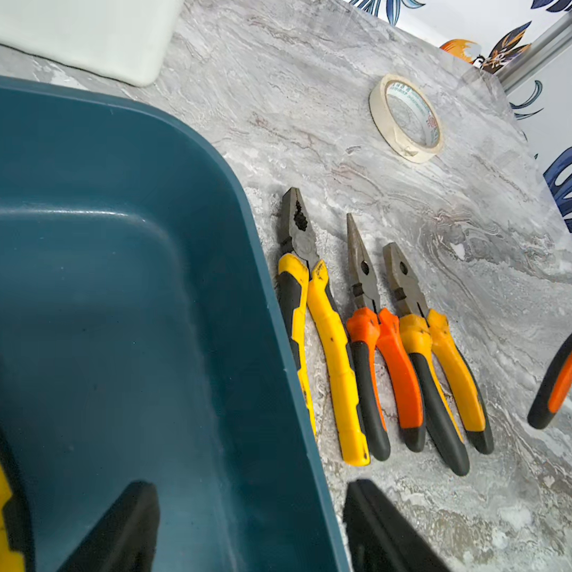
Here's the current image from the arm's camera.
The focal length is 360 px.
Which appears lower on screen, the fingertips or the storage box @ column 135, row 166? the fingertips
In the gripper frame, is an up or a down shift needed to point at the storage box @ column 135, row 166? up
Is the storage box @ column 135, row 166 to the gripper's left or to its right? left
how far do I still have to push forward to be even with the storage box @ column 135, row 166 roughly 0.120 metres
